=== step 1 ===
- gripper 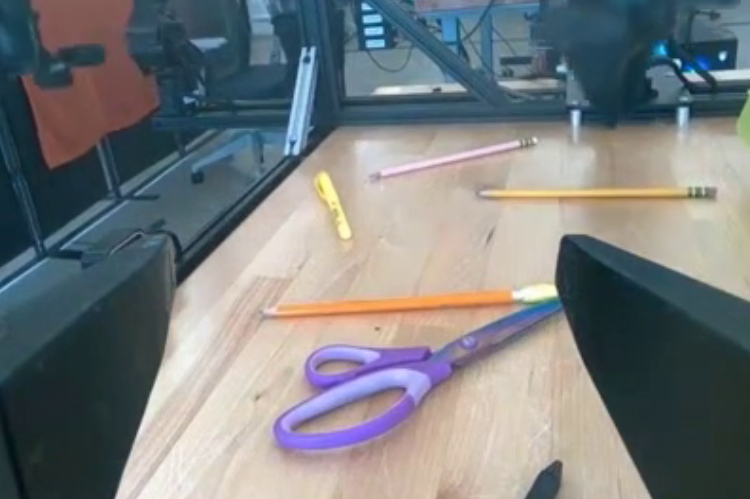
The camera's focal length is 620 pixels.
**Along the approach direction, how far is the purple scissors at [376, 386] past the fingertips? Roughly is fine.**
18 centimetres

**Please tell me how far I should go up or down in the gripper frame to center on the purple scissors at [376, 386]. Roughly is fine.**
down 18 centimetres

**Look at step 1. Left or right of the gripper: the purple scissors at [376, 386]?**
right

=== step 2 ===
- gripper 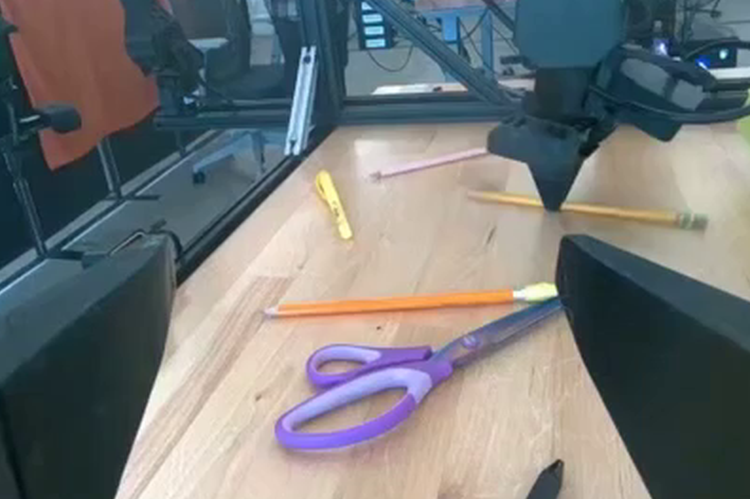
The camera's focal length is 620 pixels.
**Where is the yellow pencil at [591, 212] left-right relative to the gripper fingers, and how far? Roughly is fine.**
right 21 centimetres

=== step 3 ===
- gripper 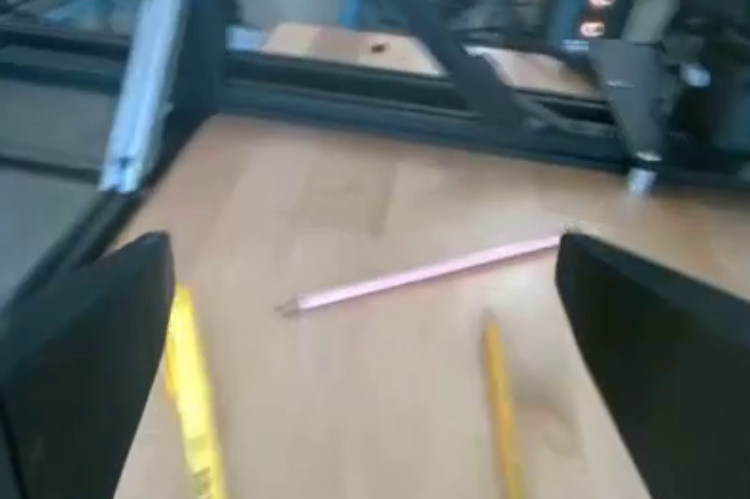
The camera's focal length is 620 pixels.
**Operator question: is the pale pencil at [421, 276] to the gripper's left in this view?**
nope

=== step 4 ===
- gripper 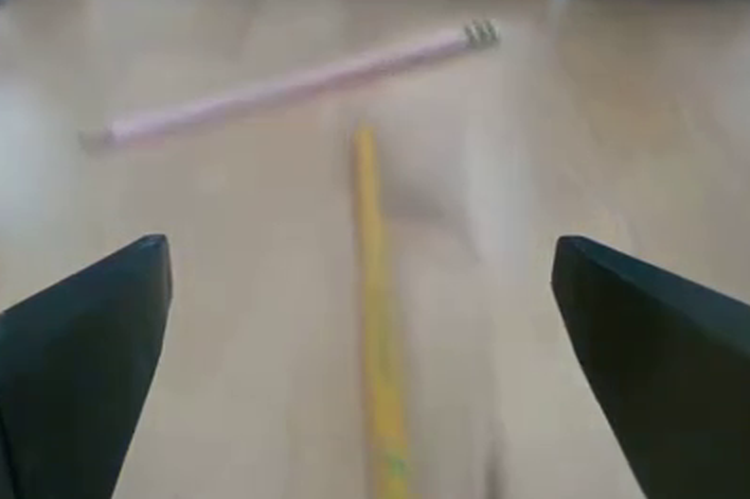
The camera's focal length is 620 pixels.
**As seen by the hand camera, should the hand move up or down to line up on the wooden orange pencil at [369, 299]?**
down

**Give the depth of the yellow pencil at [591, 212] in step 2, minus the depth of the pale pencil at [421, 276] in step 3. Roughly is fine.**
18 centimetres

